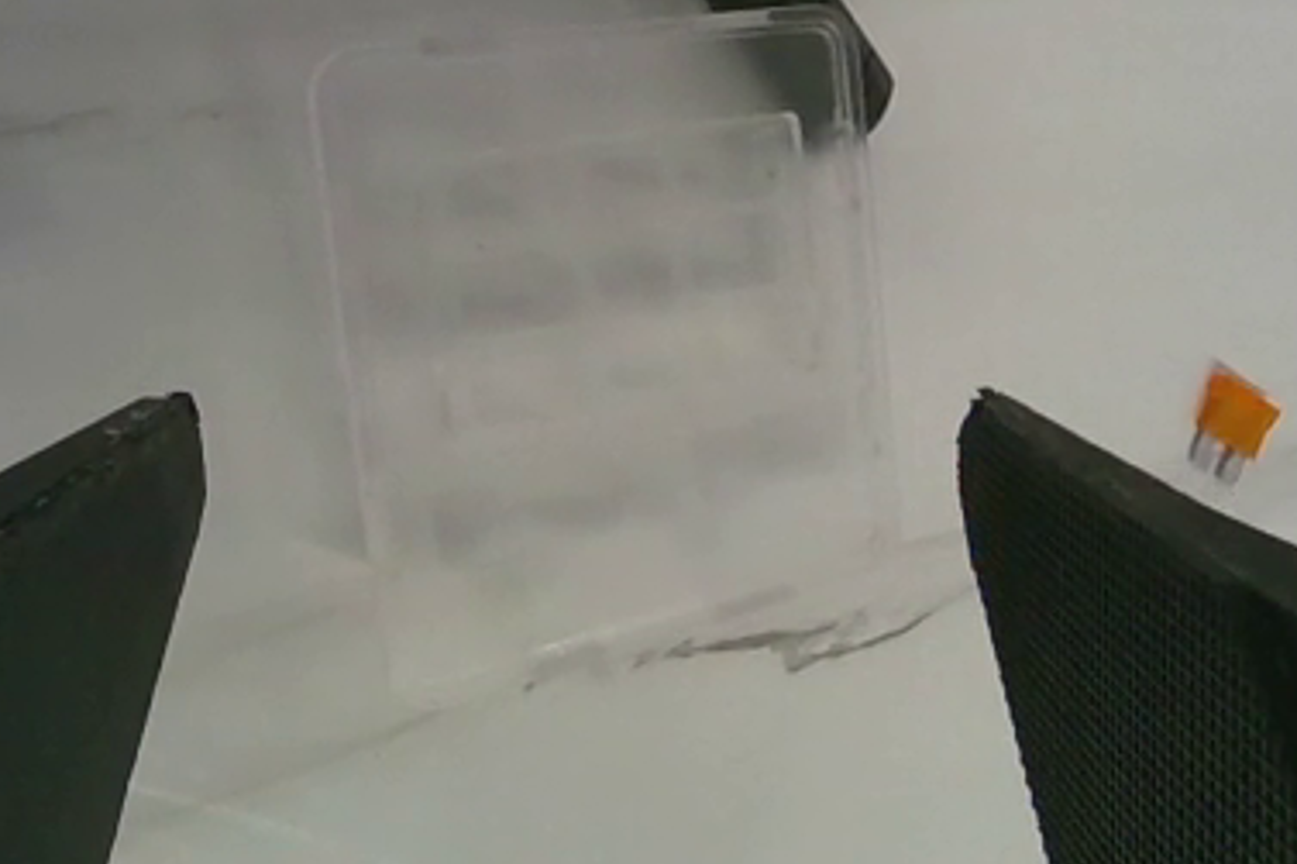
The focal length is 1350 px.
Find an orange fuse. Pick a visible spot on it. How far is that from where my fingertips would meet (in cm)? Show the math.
Where the fingertips would meet: pixel (521, 412), depth ≈ 15.0 cm
Orange fuse: pixel (1240, 414), depth ≈ 27.4 cm
Ahead = object depth − fingertip depth = 27.4 − 15.0 = 12.4 cm
Right of the fingertips ≈ 14.2 cm
Down from the fingertips ≈ 1.6 cm
Distance = √(ahead² + right² + down²) = √(12.4² + 14.2² + 1.6²) = 18.9 cm
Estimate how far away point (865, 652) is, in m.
0.236
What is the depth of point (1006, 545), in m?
0.134
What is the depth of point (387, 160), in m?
0.192
